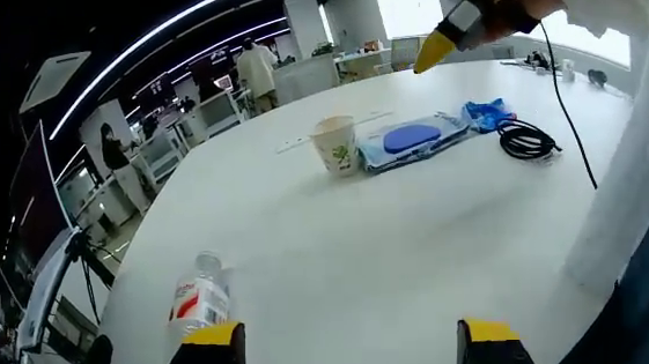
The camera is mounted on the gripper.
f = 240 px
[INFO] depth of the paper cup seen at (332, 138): 0.33 m.
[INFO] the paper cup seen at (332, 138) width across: 0.06 m.
